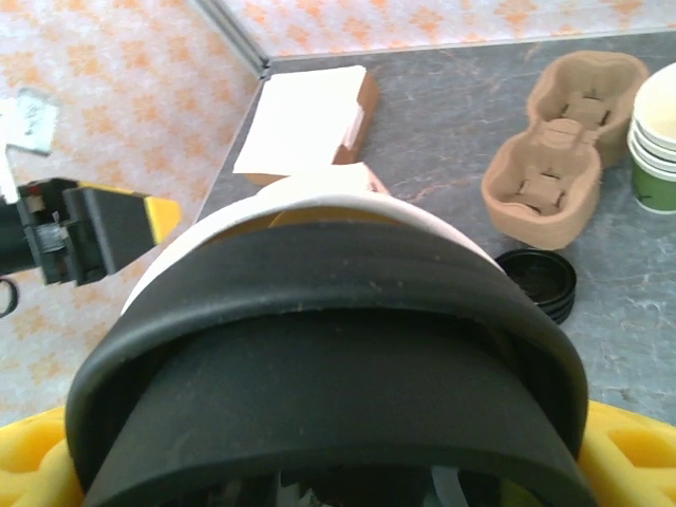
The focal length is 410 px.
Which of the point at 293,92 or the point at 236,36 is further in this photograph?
the point at 236,36

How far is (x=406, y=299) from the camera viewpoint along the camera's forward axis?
5.0cm

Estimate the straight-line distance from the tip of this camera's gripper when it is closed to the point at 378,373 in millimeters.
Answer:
50

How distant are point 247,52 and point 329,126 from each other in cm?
40.1

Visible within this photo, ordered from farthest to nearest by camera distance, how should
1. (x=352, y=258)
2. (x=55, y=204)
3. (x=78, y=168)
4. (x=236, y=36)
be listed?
(x=236, y=36), (x=78, y=168), (x=55, y=204), (x=352, y=258)

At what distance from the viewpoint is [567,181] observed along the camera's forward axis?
45.3cm

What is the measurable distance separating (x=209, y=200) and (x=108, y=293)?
10.37 inches

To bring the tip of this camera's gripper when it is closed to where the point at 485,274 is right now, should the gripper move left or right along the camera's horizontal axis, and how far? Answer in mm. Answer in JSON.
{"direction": "right", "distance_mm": 20}

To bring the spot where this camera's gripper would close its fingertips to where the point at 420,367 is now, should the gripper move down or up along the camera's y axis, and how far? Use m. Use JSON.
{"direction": "up", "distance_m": 0.021}

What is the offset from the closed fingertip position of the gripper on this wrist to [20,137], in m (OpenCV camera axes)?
(-0.216, -0.110, 0.181)

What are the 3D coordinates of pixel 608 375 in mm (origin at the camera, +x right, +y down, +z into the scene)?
(281, 132, 431)

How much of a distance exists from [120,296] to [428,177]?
63.3cm

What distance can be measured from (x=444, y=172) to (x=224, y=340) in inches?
23.43

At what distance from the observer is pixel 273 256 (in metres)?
0.058

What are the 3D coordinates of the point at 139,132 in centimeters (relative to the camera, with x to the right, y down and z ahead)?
(-38.6, -22.4, 78.3)

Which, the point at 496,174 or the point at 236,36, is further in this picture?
the point at 236,36

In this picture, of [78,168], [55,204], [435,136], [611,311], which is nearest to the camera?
[55,204]

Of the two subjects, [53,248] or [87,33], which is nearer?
[53,248]

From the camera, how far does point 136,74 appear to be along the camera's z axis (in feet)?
2.481

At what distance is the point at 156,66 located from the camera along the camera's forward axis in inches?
30.91

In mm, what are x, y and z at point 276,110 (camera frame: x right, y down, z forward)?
(-120, -254, 748)

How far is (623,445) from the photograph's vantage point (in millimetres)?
69

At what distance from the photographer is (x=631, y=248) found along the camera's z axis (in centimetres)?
46.4

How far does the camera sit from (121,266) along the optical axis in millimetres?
285

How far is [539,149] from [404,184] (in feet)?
0.725

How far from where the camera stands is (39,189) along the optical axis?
308 millimetres

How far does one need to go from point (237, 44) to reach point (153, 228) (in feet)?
2.501
